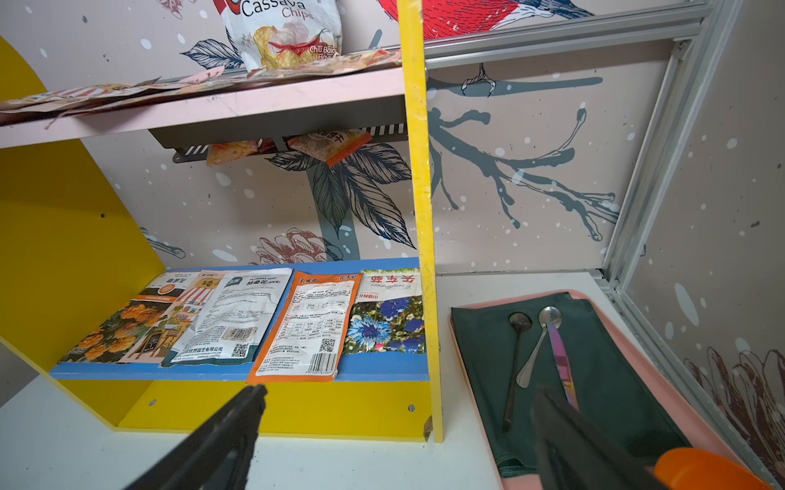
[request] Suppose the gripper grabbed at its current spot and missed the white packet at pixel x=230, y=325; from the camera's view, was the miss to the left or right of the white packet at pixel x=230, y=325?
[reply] right
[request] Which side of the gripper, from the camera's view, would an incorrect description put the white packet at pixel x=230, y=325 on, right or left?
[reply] right
